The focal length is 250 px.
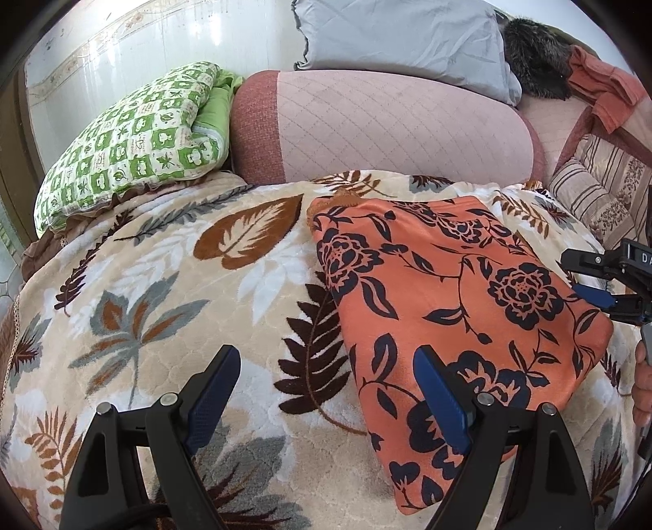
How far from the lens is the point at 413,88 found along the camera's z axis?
37.2cm

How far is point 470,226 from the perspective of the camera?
0.828 feet

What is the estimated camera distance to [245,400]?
16.4 centimetres

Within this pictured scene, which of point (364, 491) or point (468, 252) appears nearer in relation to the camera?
point (364, 491)

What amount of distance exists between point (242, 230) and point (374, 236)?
17.5 cm

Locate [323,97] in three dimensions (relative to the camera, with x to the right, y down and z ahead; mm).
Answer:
(-3, -325, 359)

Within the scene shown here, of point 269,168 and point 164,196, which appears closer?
point 164,196

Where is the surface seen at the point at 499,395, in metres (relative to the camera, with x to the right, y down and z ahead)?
(0.102, 0.067, 0.108)

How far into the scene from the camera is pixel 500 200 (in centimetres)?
33.8

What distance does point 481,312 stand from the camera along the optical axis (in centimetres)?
15.5

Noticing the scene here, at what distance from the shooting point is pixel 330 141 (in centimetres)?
39.2

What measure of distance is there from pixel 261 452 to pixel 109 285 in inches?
10.48

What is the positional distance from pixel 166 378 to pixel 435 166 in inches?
21.17

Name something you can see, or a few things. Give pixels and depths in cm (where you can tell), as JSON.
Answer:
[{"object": "grey pillow", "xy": [408, 41]}, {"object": "pink quilted bolster", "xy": [387, 126], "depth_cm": 38.3}, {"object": "striped cushion", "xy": [599, 196]}, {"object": "green patterned pillow", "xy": [131, 139]}, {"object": "leaf-patterned blanket", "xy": [163, 294], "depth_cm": 22.8}]

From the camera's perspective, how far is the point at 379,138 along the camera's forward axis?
0.394m

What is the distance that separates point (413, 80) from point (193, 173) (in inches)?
18.83

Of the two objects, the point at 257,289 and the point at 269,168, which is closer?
the point at 257,289

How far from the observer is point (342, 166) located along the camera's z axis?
1.377 feet
